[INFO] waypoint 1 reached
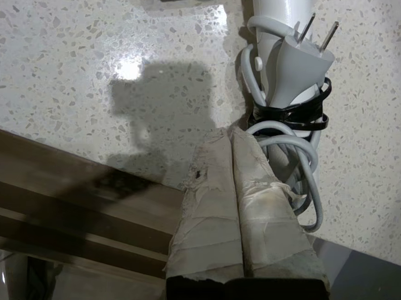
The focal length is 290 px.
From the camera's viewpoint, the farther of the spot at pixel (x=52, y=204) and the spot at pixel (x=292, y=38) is the spot at pixel (x=52, y=204).
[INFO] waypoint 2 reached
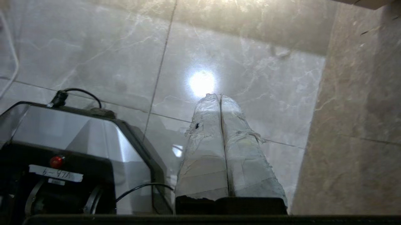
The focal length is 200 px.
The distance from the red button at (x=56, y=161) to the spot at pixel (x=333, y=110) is 77 centimetres.
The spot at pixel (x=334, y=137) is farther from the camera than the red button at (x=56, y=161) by 12 centimetres.
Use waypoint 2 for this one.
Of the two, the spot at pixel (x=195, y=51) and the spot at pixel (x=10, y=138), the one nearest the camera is the spot at pixel (x=10, y=138).
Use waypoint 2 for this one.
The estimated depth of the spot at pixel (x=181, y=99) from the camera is 71 centimetres.
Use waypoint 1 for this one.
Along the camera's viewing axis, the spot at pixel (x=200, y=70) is 22 centimetres out.
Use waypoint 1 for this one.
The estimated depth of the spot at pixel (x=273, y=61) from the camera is 19 centimetres.
